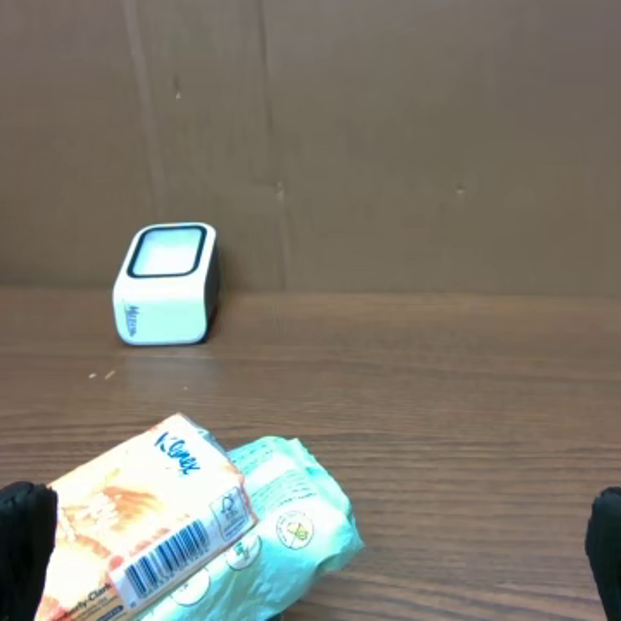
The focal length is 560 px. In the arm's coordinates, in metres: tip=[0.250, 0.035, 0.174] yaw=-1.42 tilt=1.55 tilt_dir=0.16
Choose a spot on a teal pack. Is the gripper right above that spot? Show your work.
Teal pack: pixel (302, 542)
Spot straight below the gripper: below the picture
Error right in the picture ≈ -0.011 m
Error up in the picture ≈ 0.064 m
Picture right, in the arm's axes = (cos(yaw), sin(yaw)) = (cos(-1.42), sin(-1.42)) = (0.150, -0.989)
Picture up, in the arm's axes = (-sin(yaw), cos(yaw)) = (0.989, 0.150)
Move = error right · picture right + error up · picture up = -0.011 · (0.150, -0.989) + 0.064 · (0.989, 0.150) = (0.062, 0.020) m
Goal = tip + move = (0.250, 0.035) + (0.062, 0.020) = (0.312, 0.055) m
Length of the move = √(0.062² + 0.020²) = 0.065 m
Lined up (within 0.02 m)? 0.065 ≥ 0.02, so no
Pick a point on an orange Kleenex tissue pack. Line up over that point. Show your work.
Orange Kleenex tissue pack: pixel (157, 511)
Spot straight below the gripper: below the picture
Error right in the picture ≈ -0.057 m
Error up in the picture ≈ 0.060 m
Picture right, in the arm's axes = (cos(yaw), sin(yaw)) = (cos(-1.42), sin(-1.42)) = (0.150, -0.989)
Picture up, in the arm's axes = (-sin(yaw), cos(yaw)) = (0.989, 0.150)
Move = error right · picture right + error up · picture up = -0.057 · (0.150, -0.989) + 0.060 · (0.989, 0.150) = (0.051, 0.065) m
Goal = tip + move = (0.250, 0.035) + (0.051, 0.065) = (0.301, 0.100) m
Length of the move = √(0.051² + 0.065²) = 0.083 m
Lined up before the move (within 0.02 m)? 0.083 ≥ 0.02, so no
